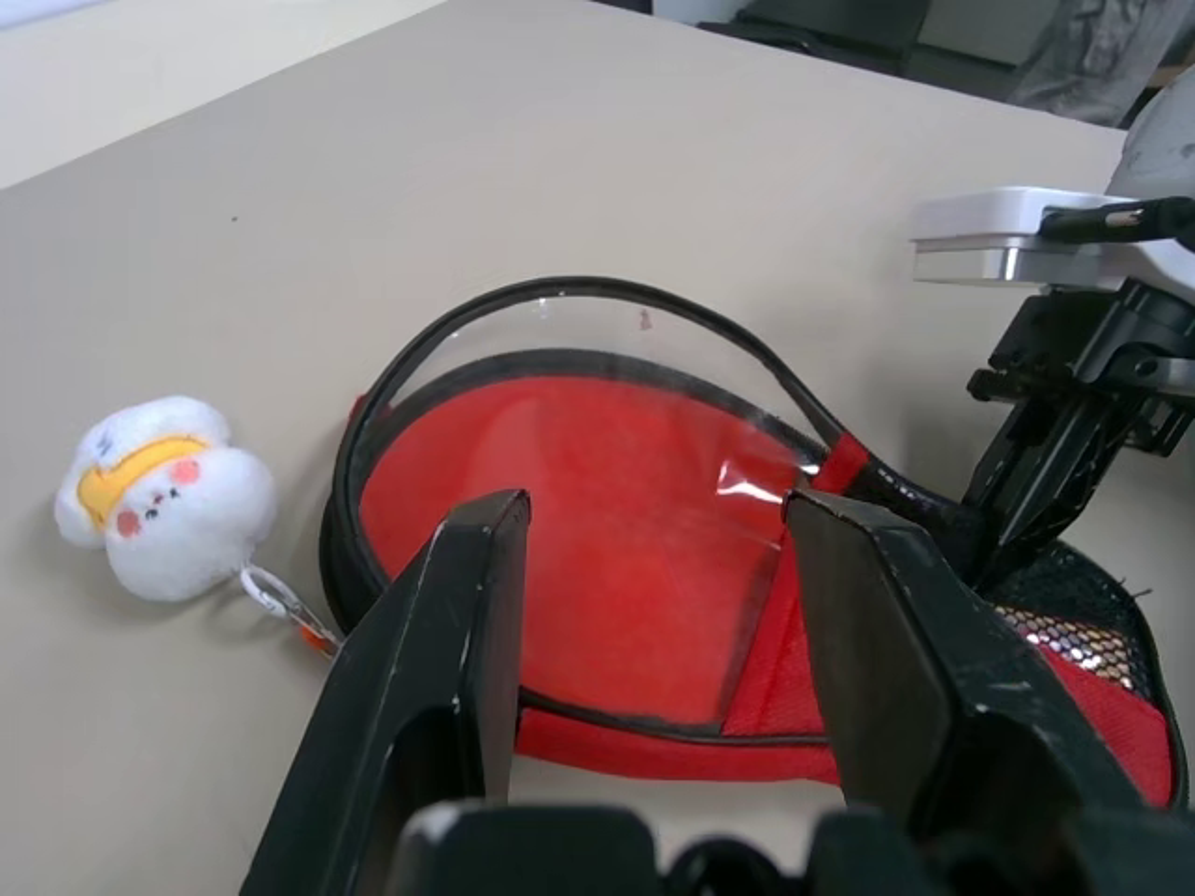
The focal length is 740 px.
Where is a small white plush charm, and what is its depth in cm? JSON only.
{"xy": [180, 504], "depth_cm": 20.2}
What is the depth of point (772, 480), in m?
0.255
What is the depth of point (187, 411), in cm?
22.4
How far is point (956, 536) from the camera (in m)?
0.236
